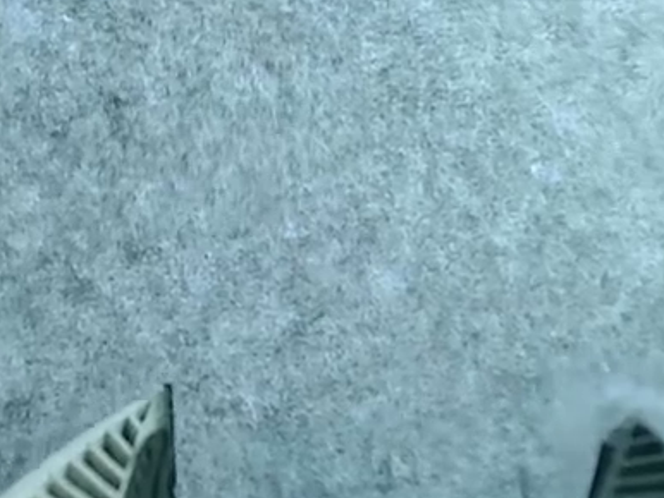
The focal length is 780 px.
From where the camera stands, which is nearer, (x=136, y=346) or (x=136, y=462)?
(x=136, y=462)

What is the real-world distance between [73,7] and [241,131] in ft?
0.15

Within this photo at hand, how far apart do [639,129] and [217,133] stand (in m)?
0.09

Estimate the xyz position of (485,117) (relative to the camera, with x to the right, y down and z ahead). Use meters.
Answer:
(0.032, -0.027, 0.169)

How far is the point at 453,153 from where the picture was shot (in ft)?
0.55

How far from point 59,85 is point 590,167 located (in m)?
0.11

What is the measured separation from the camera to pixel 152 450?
11.1 centimetres

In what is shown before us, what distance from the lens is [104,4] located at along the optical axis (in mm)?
168

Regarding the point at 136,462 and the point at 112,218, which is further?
the point at 112,218

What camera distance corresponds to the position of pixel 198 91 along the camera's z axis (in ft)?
0.54

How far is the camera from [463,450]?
6.08 inches

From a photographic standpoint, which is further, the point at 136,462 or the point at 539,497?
the point at 539,497

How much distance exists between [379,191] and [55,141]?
0.07 metres

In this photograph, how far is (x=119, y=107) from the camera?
0.536ft

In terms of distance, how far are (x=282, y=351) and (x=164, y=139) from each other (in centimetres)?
5.1

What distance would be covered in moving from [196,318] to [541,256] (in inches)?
2.76

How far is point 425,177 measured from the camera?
0.17 m

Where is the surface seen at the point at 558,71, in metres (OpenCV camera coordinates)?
(0.047, -0.037, 0.172)

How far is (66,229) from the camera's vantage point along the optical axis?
0.516ft

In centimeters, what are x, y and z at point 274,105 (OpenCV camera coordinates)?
(-1.2, -3.0, 16.6)

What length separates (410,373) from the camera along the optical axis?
0.512 ft
